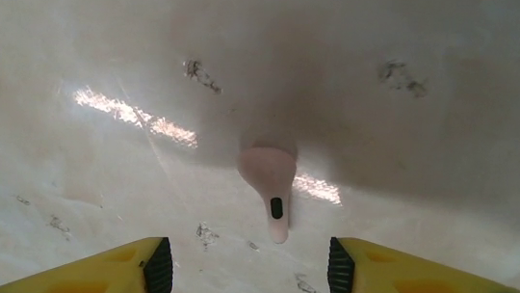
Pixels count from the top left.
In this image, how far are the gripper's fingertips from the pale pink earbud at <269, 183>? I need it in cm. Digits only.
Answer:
2.0
